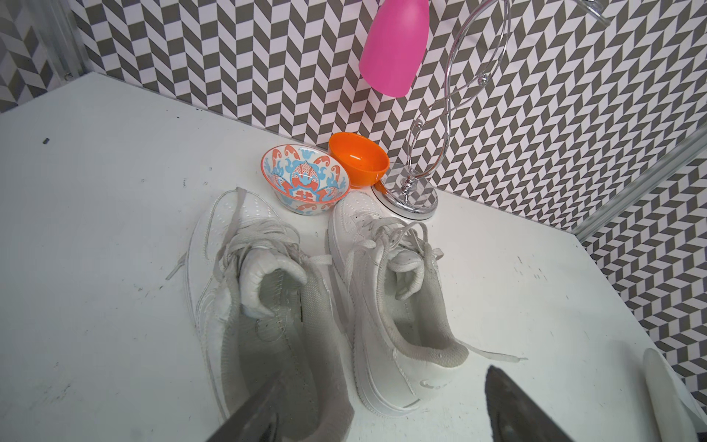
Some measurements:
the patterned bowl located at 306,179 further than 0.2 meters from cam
yes
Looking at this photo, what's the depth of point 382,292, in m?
0.211 meters
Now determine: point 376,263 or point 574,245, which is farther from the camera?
point 574,245
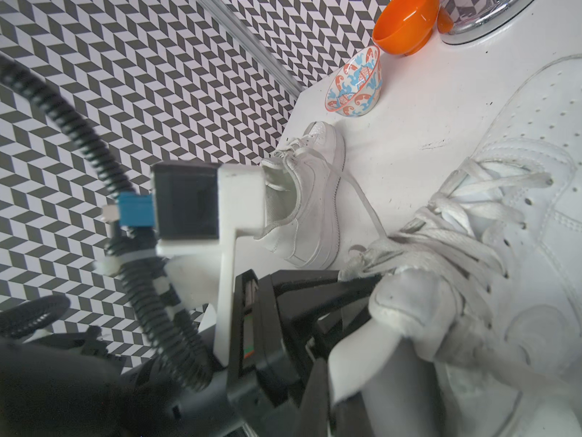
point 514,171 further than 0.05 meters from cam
yes
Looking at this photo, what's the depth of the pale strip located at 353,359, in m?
0.082 meters
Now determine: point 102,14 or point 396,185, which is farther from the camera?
point 102,14
